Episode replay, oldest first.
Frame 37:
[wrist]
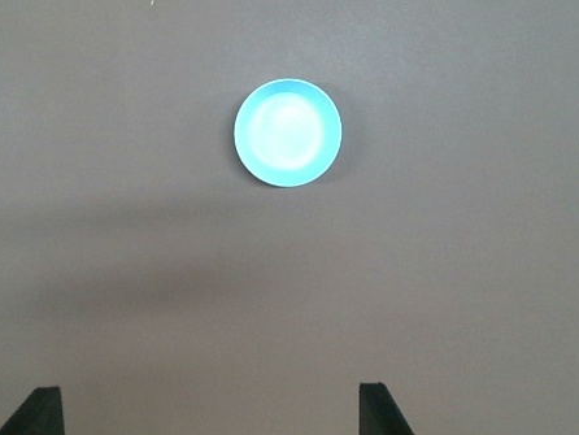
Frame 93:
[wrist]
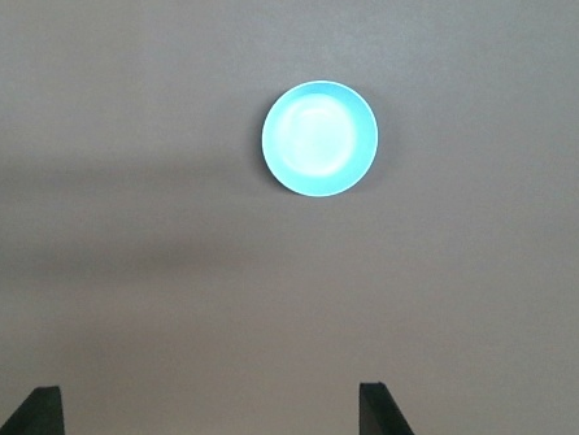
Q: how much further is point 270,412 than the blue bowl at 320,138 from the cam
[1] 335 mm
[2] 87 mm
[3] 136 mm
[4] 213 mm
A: [2] 87 mm
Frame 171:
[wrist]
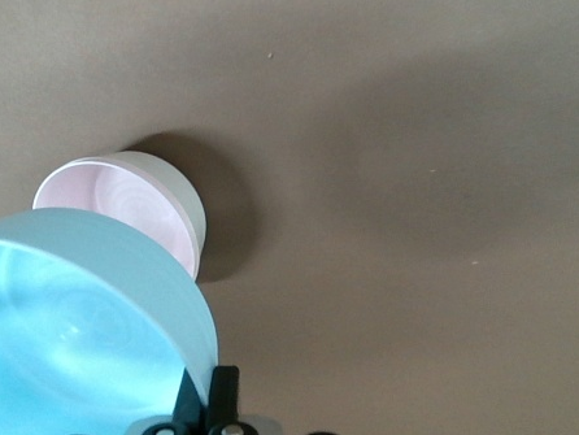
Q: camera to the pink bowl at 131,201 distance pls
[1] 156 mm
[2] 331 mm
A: [2] 331 mm
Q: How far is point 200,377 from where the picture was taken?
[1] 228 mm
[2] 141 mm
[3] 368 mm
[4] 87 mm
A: [2] 141 mm
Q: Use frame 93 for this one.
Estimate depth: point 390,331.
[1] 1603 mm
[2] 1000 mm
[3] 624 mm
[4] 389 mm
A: [3] 624 mm
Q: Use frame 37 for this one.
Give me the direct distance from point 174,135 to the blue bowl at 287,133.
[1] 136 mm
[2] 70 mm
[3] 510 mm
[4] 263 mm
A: [1] 136 mm
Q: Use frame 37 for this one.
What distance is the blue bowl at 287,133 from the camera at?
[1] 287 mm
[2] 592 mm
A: [2] 592 mm
